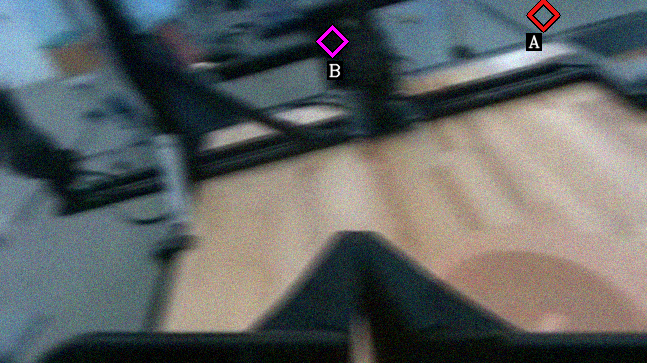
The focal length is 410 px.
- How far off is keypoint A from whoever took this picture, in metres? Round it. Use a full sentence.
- The range from the camera to keypoint A is 3.2 meters.
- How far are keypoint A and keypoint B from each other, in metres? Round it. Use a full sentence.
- The direct distance between keypoint A and keypoint B works out to 2.9 meters.
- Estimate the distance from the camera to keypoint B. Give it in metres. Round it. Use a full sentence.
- From the look of it, keypoint B is 1.1 meters from the camera.
